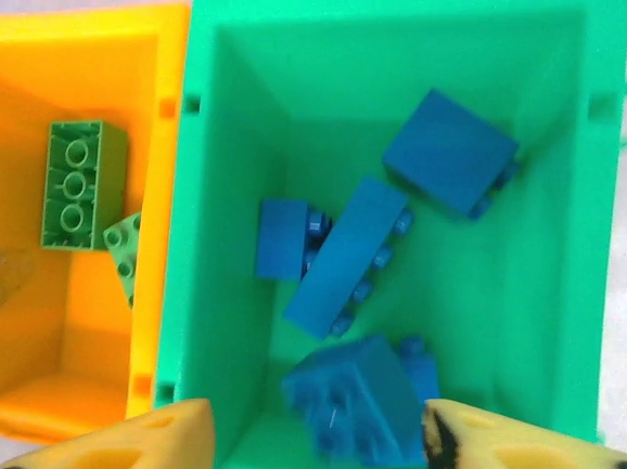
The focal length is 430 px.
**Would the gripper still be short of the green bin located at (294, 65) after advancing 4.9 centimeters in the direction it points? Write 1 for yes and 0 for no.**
1

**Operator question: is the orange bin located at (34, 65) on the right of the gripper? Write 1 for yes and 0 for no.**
0

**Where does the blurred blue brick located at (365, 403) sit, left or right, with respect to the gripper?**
right

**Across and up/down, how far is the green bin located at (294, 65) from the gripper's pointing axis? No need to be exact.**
1 centimeter to the left, 7 centimeters up

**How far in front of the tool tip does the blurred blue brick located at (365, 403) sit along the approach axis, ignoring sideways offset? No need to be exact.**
approximately 4 centimeters

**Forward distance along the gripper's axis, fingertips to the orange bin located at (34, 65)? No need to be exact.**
approximately 12 centimeters

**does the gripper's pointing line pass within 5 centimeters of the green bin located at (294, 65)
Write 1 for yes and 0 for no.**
0

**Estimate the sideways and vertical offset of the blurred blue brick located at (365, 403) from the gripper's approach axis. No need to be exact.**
2 centimeters to the right, 3 centimeters down

